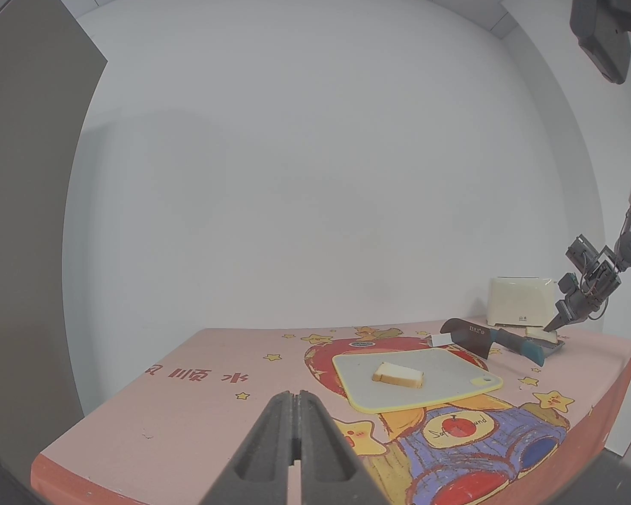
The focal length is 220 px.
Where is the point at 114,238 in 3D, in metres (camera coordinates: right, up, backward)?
(-0.678, 0.071, -0.581)

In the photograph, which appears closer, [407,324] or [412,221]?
[407,324]

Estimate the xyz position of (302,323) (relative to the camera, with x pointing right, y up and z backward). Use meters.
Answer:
(-0.039, -0.219, -0.668)

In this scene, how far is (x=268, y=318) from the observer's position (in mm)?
652

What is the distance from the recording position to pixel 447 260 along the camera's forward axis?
0.790 metres

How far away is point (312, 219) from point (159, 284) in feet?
1.748

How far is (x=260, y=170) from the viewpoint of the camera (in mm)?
691

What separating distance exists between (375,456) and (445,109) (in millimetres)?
1197

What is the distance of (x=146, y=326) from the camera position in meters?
0.574

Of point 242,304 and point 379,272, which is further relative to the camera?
point 379,272

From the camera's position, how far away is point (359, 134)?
0.761m

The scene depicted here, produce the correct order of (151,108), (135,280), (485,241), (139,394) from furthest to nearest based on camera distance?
(485,241)
(151,108)
(135,280)
(139,394)

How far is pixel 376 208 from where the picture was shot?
75.1 centimetres

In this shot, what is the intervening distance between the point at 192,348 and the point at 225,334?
0.142 metres

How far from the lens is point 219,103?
0.688 metres

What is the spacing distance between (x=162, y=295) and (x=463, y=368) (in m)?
0.803

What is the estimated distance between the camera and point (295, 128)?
724 millimetres

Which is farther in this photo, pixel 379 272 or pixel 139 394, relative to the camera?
pixel 379 272

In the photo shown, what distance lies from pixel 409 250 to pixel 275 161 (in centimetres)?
54.0

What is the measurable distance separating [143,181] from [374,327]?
91.6 cm

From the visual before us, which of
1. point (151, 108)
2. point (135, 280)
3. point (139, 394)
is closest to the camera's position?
point (139, 394)

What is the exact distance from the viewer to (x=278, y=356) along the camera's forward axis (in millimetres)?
420

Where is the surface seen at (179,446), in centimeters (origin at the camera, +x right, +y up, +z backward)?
(-13.0, -18.9, -14.2)
